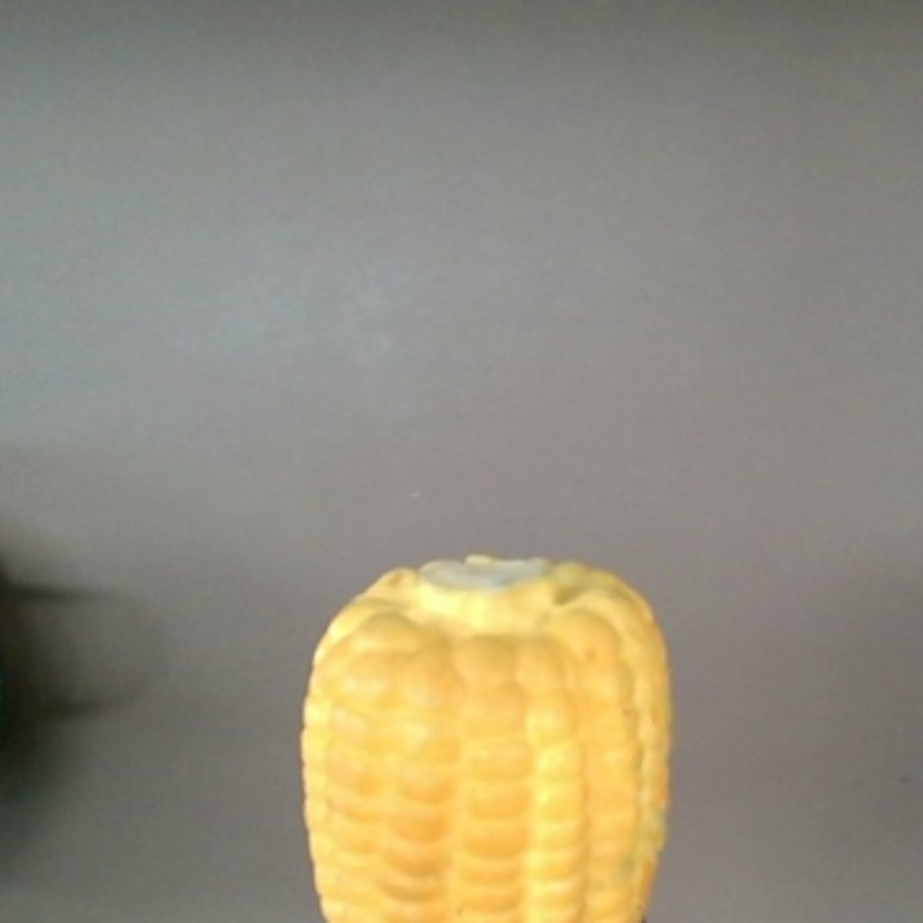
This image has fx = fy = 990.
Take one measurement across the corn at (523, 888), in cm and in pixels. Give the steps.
Real span: about 4.3 cm
Endpoints: (318, 888), (650, 888)
Span in the image = 650 - 318 = 332 px
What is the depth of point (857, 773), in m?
0.484
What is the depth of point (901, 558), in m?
0.458
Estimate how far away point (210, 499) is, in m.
0.511
